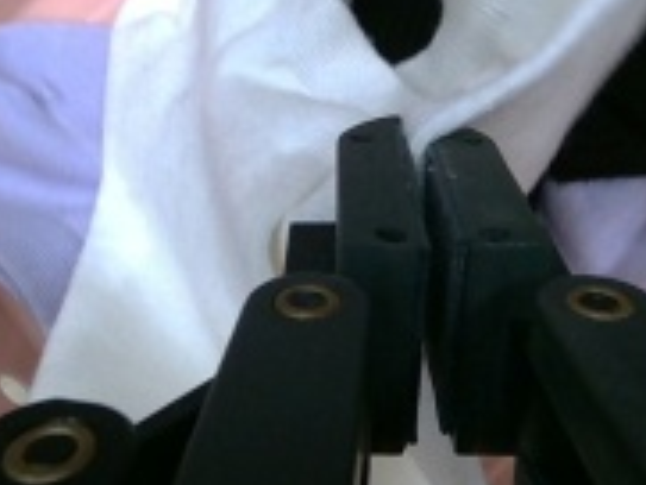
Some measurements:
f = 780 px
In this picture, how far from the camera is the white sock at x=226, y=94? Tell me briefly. The distance between the lens and the white sock at x=226, y=94 is 6.2 in.
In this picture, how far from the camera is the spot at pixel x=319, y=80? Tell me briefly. The distance between the lens and the spot at pixel x=319, y=80 is 5.8 in.
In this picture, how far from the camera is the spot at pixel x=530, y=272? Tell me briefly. The distance between the lens and the spot at pixel x=530, y=272 is 3.3 in.
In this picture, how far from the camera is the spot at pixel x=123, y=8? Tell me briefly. The distance between the lens and the spot at pixel x=123, y=8 is 7.3 in.
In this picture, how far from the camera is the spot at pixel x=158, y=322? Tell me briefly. The distance between the lens and the spot at pixel x=158, y=322 is 6.5 in.
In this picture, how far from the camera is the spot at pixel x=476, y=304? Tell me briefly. The distance between the lens and the spot at pixel x=476, y=304 is 3.3 in.
